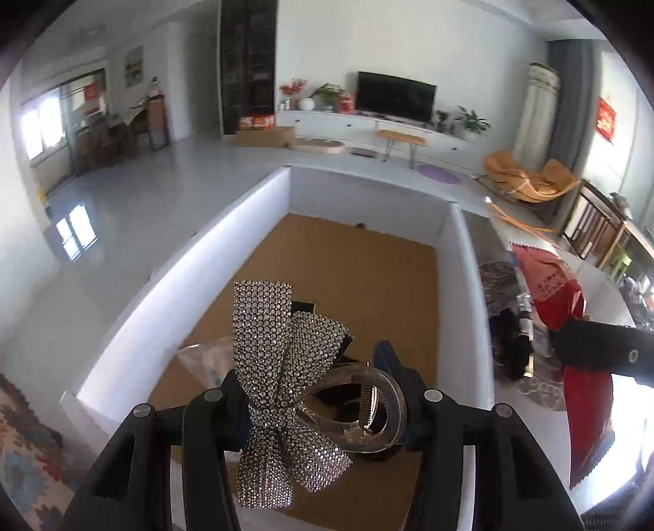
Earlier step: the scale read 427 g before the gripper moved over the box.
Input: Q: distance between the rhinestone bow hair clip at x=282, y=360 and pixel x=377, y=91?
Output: The Euclidean distance from the rhinestone bow hair clip at x=282, y=360 to pixel x=377, y=91 measures 3.143 m.
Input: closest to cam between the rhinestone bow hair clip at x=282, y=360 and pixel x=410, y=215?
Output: Between the rhinestone bow hair clip at x=282, y=360 and pixel x=410, y=215, the lens is nearest to the rhinestone bow hair clip at x=282, y=360.
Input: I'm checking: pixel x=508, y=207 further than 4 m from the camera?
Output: No.
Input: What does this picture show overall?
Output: A black gripper holds a sparkly bow and a clear ring-shaped item over a white-walled box with a brown base, with a bright living room behind.
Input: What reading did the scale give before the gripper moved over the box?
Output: 427 g
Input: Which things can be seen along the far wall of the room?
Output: A television, a long white cabinet, potted plants, a small wooden bench and a tall dark shelf unit.
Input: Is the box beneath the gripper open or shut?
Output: Open at the top
